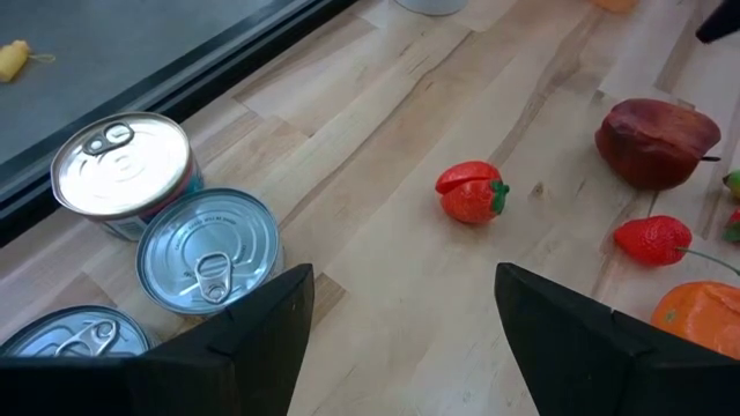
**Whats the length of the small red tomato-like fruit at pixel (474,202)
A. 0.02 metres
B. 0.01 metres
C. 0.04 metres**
C

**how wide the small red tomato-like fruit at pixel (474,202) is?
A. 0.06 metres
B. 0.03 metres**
B

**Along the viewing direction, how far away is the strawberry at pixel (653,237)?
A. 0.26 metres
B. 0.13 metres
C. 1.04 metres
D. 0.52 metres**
A

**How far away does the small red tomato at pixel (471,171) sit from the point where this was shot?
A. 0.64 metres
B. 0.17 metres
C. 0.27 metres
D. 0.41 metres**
C

